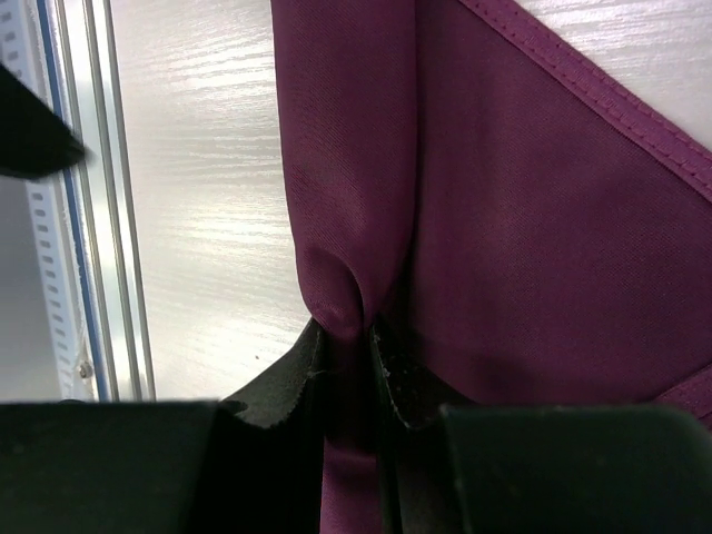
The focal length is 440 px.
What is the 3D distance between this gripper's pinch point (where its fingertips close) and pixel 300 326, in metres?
0.033

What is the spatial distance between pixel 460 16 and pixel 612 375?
0.332 feet

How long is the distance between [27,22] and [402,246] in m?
0.275

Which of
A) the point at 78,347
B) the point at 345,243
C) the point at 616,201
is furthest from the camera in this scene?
the point at 78,347

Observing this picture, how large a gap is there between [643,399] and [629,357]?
1.2 centimetres

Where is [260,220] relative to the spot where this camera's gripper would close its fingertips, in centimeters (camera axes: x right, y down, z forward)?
(-3.6, -4.0, 2.8)

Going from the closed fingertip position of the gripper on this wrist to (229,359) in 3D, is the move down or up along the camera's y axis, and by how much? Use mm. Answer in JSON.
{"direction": "down", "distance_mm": 23}

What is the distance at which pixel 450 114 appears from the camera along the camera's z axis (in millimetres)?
120

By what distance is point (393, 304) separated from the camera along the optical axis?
14.1 centimetres

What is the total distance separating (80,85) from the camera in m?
0.233

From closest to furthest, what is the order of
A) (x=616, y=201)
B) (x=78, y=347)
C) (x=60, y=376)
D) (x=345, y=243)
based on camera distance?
(x=616, y=201) < (x=345, y=243) < (x=78, y=347) < (x=60, y=376)

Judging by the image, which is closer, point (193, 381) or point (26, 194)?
point (193, 381)

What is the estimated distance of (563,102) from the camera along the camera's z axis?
4.12 inches

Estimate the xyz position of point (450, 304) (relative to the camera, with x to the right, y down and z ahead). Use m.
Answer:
(0.029, 0.011, 0.130)

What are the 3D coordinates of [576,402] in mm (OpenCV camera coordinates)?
(59, 35, 114)

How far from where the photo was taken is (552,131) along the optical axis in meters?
0.107

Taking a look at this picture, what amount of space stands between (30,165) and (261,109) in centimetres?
9.5

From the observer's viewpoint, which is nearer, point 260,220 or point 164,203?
point 260,220

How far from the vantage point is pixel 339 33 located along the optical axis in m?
0.115

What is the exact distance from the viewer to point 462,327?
12.9 cm

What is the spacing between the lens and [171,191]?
0.209 metres

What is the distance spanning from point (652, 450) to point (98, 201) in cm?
27.6

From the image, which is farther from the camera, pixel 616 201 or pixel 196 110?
pixel 196 110

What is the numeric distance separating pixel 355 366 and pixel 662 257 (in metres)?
0.083

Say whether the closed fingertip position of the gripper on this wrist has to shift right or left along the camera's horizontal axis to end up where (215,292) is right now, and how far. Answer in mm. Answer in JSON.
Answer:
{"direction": "left", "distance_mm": 63}

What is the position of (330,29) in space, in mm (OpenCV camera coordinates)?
(-6, -64, 116)

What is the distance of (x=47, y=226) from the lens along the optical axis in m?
0.293
